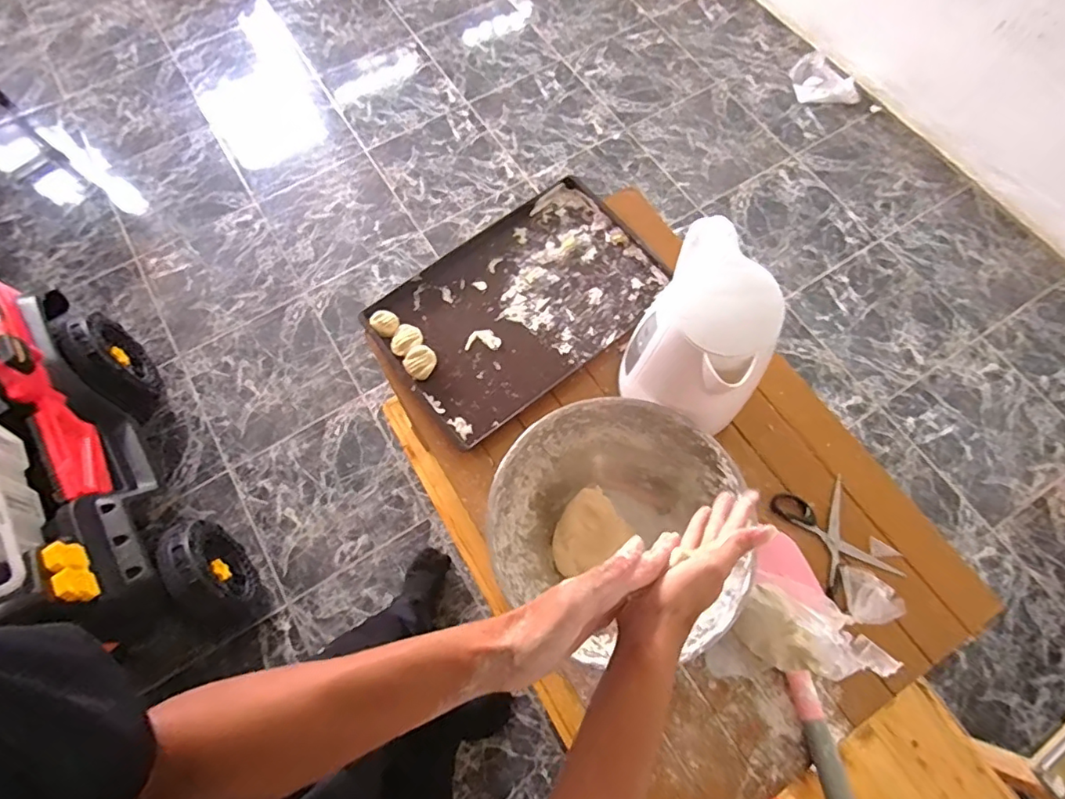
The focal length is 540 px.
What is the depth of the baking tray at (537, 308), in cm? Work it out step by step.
Edge pixels: (403, 393), (627, 227)
Physical size parallel to the image plane ≈ 37.7 cm
Size in pixels = √((627 − 403)² + (393 − 227)²) = 279 px
Distance from the camera = focal length × physical size / size in pixels = 540 × 37.7 / 279 = 73.0 cm
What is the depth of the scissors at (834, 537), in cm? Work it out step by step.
Edge pixels: (774, 495), (844, 597)
Physical size parallel to the image plane ≈ 14.3 cm
Size in pixels = √((844 − 774)² + (597 − 495)²) = 124 px
Distance from the camera = focal length × physical size / size in pixels = 540 × 14.3 / 124 = 62.3 cm
